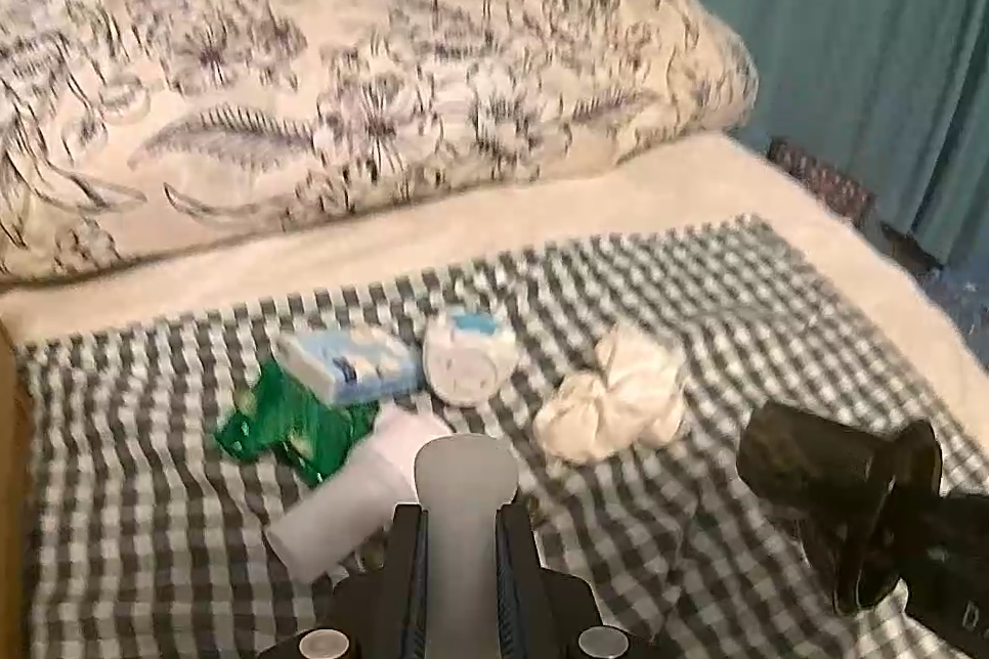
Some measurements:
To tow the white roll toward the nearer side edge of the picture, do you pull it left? Yes
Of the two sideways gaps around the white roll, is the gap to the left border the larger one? No
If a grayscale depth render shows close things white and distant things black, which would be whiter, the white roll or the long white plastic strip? The long white plastic strip
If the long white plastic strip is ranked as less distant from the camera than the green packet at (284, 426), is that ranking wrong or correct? Correct
